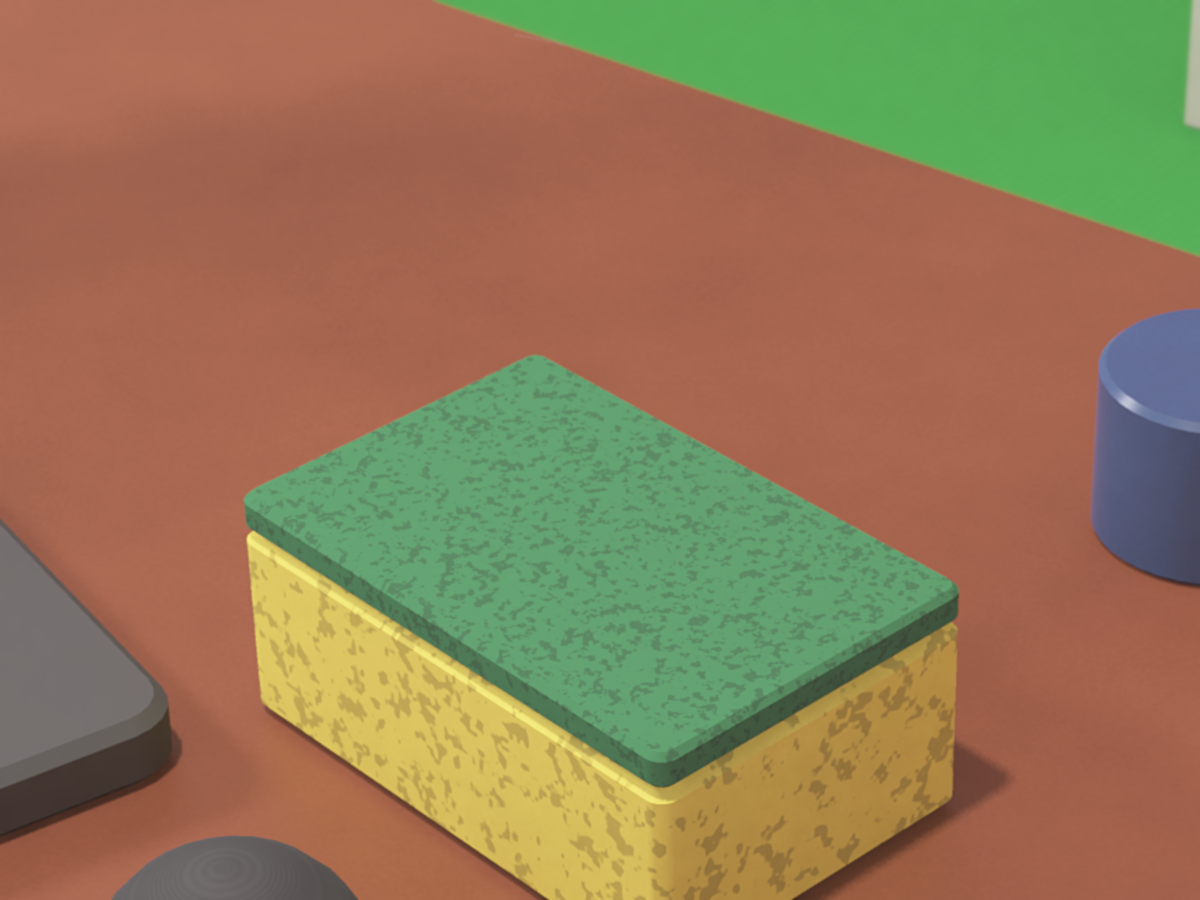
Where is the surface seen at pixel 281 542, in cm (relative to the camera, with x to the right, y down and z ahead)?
(-4.7, 1.4, 55.3)

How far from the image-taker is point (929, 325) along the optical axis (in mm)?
673

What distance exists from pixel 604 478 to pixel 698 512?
17 millimetres

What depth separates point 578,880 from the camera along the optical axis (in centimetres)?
52.7

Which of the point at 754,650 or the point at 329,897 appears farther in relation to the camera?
the point at 754,650

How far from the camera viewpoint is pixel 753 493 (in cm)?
55.5

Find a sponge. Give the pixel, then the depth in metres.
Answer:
(603, 646), 0.523 metres

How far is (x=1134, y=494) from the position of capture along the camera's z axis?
59.8 centimetres

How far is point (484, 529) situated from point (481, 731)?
3.3cm

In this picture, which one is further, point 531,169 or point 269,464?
point 531,169

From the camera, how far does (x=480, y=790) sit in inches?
21.17

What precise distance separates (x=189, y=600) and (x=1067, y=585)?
0.464ft

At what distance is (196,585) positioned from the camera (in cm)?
60.8

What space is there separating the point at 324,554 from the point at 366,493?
16mm

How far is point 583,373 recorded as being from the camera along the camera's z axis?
66.1 cm

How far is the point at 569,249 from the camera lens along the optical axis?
69.9cm

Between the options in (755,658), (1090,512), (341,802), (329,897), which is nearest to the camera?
(329,897)

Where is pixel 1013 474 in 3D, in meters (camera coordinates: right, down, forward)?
(0.070, 0.004, 0.630)
